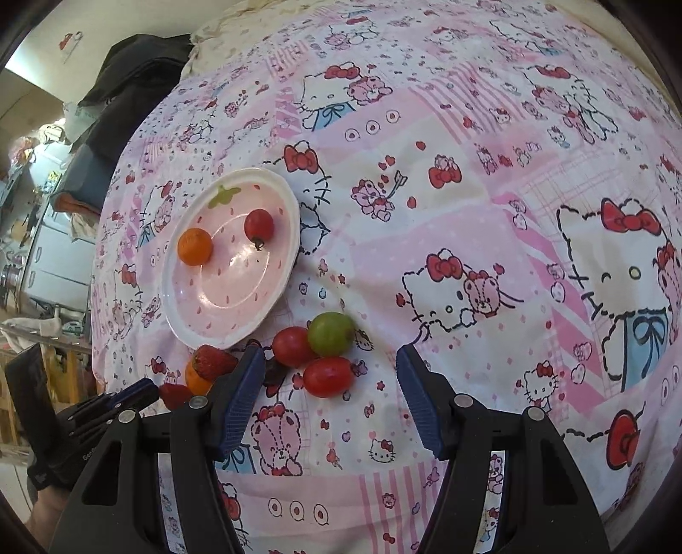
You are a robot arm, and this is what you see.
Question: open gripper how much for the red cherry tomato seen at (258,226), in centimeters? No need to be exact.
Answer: 3 cm

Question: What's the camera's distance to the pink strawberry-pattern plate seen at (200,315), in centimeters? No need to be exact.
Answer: 26 cm

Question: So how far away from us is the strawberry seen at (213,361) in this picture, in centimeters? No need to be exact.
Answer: 19 cm

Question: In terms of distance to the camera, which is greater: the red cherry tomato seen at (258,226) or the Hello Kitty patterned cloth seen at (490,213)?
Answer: the red cherry tomato

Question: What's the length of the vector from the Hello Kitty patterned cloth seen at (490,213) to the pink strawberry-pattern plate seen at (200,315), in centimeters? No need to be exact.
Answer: 29 cm

